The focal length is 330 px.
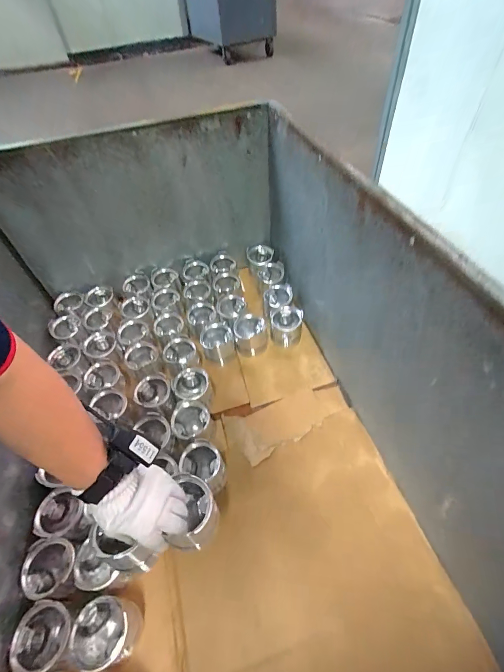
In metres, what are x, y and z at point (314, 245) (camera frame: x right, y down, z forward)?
(0.159, -0.231, 0.828)

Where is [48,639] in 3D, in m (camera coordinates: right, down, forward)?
(-0.324, 0.484, 0.518)

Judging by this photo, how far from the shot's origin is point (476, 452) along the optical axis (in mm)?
507

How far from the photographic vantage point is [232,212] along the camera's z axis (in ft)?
3.227

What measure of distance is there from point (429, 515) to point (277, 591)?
30.1 cm

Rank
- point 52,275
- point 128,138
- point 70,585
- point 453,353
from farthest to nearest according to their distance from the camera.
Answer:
1. point 52,275
2. point 128,138
3. point 70,585
4. point 453,353

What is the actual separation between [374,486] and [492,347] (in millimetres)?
403

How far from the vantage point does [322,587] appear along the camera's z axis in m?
0.534

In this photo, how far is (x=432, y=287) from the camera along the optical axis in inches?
16.70

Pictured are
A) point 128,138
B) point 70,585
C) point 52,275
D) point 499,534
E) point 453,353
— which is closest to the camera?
point 453,353

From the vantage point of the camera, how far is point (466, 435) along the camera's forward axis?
51.0cm

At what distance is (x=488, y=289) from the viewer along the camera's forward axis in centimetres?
34.2

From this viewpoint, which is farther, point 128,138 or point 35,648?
point 128,138

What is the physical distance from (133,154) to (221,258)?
14.42 inches

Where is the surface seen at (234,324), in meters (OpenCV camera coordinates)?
(-0.045, -0.029, 0.850)

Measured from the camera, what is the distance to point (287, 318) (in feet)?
2.934

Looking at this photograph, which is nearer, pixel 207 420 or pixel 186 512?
pixel 186 512

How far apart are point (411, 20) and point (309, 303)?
39.93 inches

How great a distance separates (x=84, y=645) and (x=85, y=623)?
0.035 metres

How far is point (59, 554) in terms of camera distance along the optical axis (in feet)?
1.935

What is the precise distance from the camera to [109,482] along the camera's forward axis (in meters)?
0.396

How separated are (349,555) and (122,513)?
0.393 meters

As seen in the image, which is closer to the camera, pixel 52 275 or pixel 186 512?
pixel 186 512
